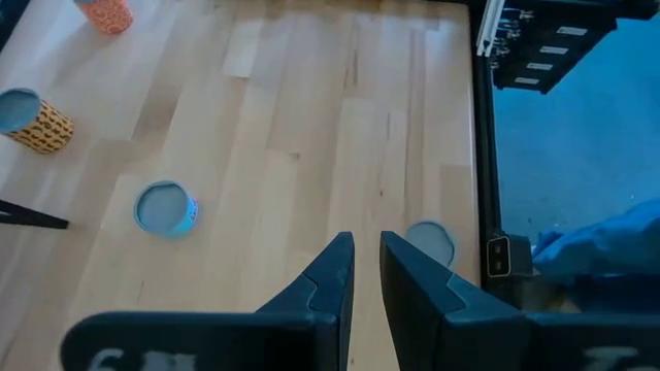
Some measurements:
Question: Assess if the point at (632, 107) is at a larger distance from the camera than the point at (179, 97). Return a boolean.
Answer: True

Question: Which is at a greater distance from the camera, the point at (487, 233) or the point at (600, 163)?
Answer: The point at (600, 163) is the more distant one.

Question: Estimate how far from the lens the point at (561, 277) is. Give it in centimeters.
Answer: Looks like 107.2 centimeters.

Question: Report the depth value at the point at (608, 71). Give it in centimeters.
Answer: Approximately 152.4 centimeters.

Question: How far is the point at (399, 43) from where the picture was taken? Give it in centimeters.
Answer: 52.3 centimeters from the camera.

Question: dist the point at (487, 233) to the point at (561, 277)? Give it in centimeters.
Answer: roughly 88.6 centimeters

